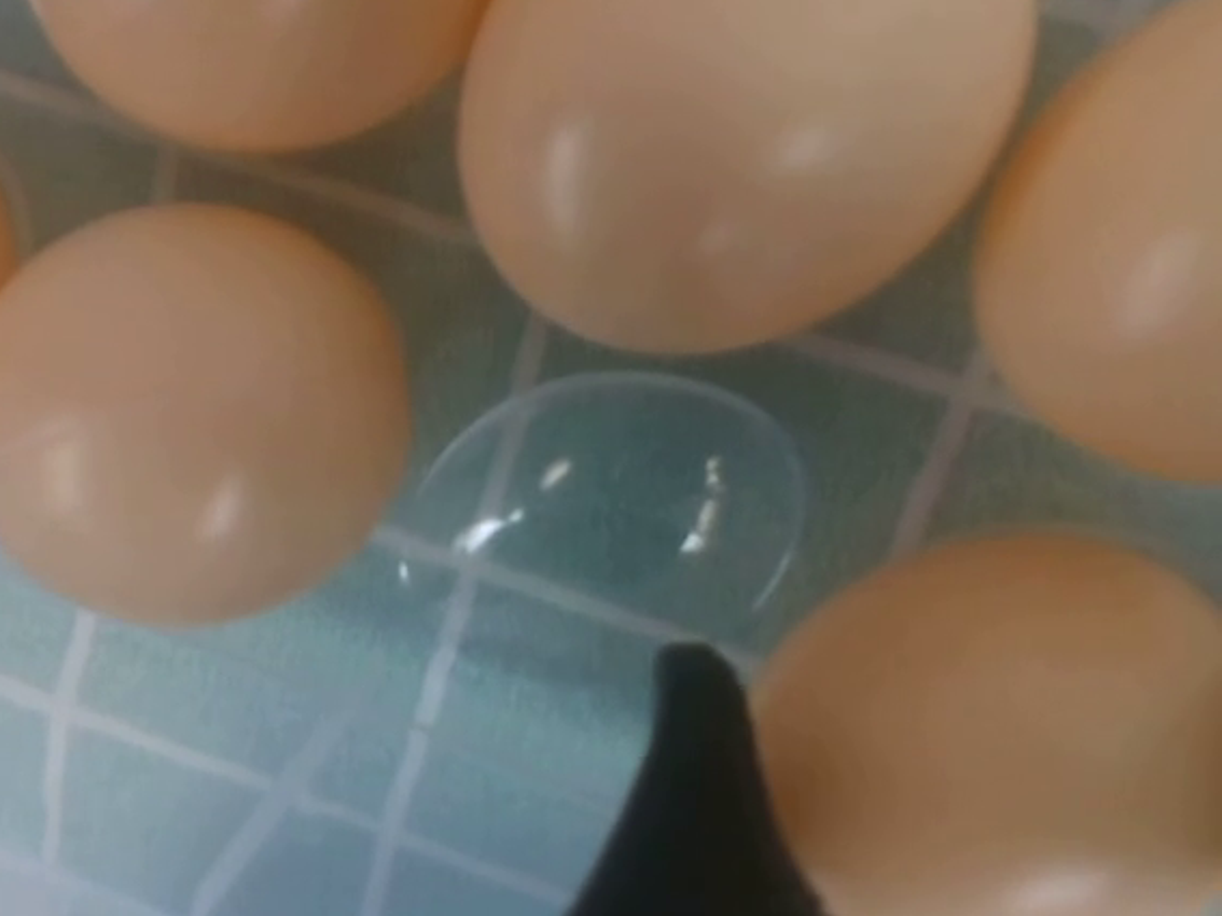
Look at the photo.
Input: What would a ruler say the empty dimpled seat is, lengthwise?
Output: 4.4 centimetres
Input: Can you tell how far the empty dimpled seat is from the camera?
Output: 15.4 centimetres
